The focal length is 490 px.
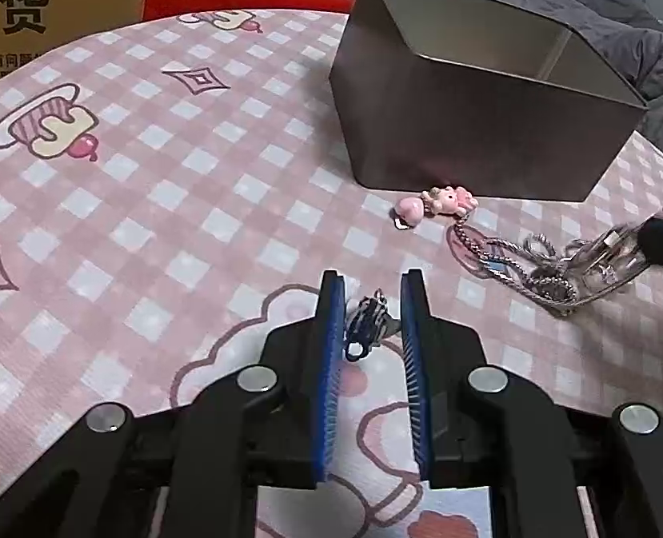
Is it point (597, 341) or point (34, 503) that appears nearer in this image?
point (34, 503)

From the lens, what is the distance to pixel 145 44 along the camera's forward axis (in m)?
0.235

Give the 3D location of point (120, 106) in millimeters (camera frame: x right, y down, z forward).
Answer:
(-98, -69, 202)

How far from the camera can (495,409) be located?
7.6 centimetres

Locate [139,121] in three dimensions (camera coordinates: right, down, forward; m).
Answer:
(-0.086, -0.061, 0.200)

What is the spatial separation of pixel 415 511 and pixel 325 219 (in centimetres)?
11.6

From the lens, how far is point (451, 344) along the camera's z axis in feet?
0.311

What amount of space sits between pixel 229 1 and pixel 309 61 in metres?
1.045

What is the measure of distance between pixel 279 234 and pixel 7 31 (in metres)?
0.868

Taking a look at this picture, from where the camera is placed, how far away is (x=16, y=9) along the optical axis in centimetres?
66.5

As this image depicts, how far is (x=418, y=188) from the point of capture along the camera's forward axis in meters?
0.222

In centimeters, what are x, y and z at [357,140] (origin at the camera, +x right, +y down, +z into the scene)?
(1.1, -5.7, 21.6)

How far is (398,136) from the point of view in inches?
7.64

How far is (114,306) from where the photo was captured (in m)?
0.149

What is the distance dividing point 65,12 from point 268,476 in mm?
922

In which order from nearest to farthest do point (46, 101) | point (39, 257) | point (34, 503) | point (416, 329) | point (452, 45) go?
point (34, 503) < point (416, 329) < point (39, 257) < point (46, 101) < point (452, 45)

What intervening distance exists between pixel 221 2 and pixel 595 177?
1.160 metres

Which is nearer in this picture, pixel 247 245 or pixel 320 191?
pixel 247 245

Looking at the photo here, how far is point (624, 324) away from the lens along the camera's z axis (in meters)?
0.204

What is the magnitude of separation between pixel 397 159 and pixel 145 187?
105 mm

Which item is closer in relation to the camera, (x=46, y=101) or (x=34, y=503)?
(x=34, y=503)

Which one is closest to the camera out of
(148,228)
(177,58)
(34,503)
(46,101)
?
(34,503)

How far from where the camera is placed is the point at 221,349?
0.152 metres
